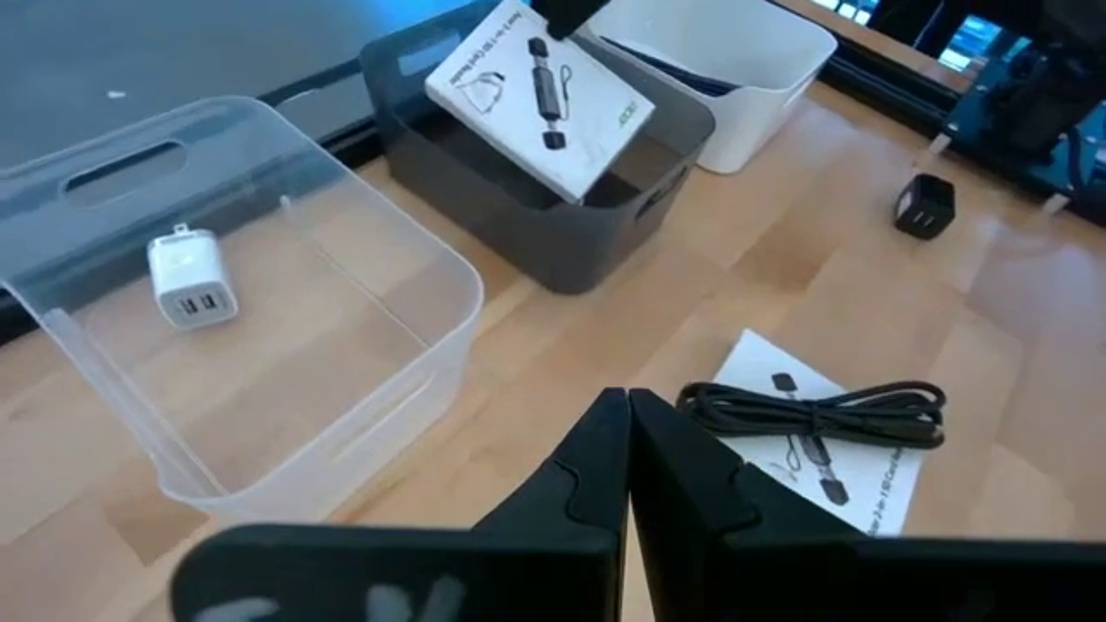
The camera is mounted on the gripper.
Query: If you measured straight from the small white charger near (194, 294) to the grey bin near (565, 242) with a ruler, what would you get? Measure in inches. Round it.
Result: 8 in
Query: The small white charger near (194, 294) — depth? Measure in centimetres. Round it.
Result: 28 cm
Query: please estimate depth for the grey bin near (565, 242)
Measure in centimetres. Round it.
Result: 31 cm
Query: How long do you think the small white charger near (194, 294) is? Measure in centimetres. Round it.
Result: 5 cm
